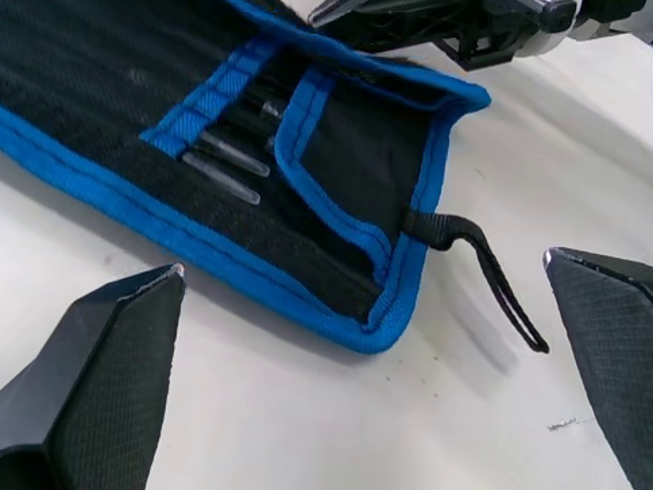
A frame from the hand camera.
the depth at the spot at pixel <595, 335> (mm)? I'd say 86mm.
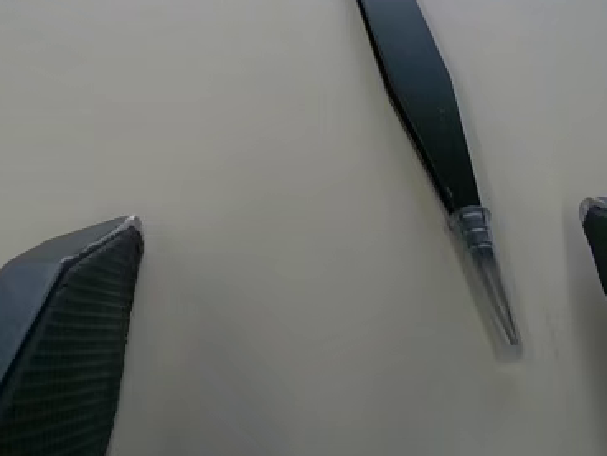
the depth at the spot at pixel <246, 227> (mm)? I'd say 106mm.
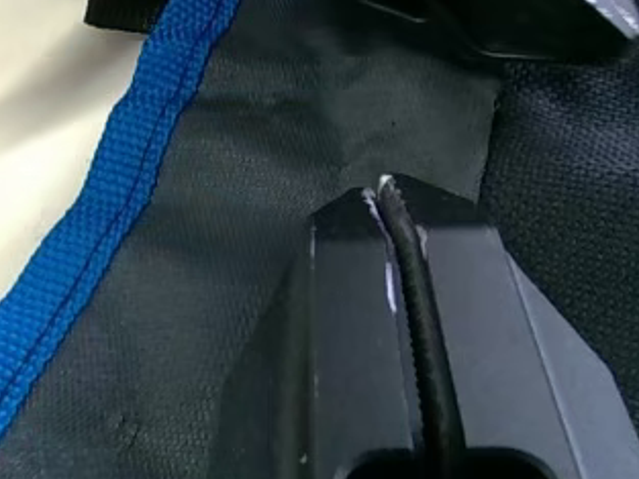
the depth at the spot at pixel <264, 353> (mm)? I'd say 69mm.
